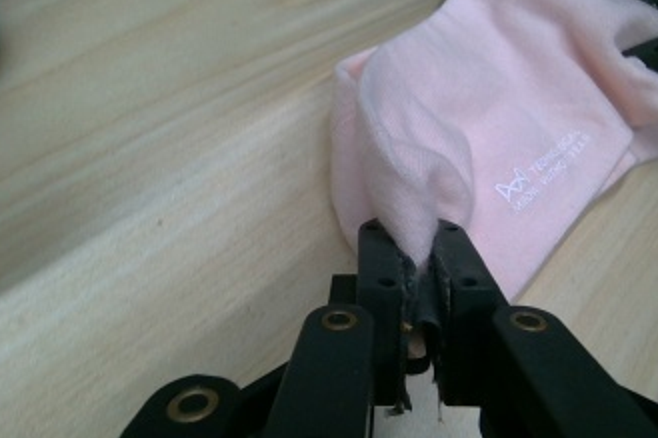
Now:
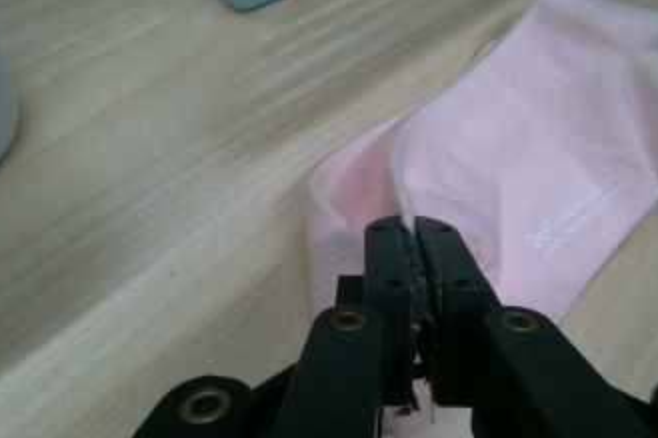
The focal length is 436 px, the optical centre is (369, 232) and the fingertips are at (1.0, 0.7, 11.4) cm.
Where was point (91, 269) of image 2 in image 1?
[69, 212]
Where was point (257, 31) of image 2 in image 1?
out of view
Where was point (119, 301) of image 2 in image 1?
[98, 248]
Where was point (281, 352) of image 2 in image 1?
[278, 315]
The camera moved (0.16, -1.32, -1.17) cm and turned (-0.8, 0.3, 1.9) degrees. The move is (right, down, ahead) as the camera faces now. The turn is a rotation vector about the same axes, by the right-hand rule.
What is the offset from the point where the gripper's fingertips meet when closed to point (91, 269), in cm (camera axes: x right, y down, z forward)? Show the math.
In image 1: (69, 212)
Lens distortion: small
Without the rotation = (69, 212) rotated by (0.8, -0.3, -1.9) degrees = (65, 216)
Disparity in y = 216 - 269 = -53 px
Pixels from centre = 216 - 232 = -16 px
Depth = (focal length * move down - pixels from centre * move ahead) / disparity = (436 * (-1.32) - (-16) * (-1.17)) / (-53) = (-575.52 - 18.72) / (-53) = -594.24 / (-53) = 11.2 cm
Right of the camera = (x - centre x) * depth / focal length = (91 - 369) * 11.2 / 436 = -7.1 cm
Down from the camera = (y - centre y) * depth / focal length = (269 - 232) * 11.2 / 436 = 1.0 cm
Offset = (right, down, depth) - fingertips = (-7.1, 1.0, 11.2) - (1.0, 0.7, 11.4) = (-8.1, 0.3, -0.2) cm
Between the fingers? no
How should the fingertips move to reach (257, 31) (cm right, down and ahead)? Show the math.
In image 1: out of view, so can't triangulate
Estimated depth: about 15.1 cm
Right of the camera = (x - centre x) * depth / focal length = (257 - 369) * 15.1 / 436 = -3.9 cm
Down from the camera = (y - centre y) * depth / focal length = (31 - 232) * 15.1 / 436 = -7.0 cm
Offset = (right, down, depth) - fingertips = (-3.9, -7.0, 15.1) - (1.0, 0.7, 11.4) = (-4.9, -7.7, 3.7) cm
Between the fingers? no
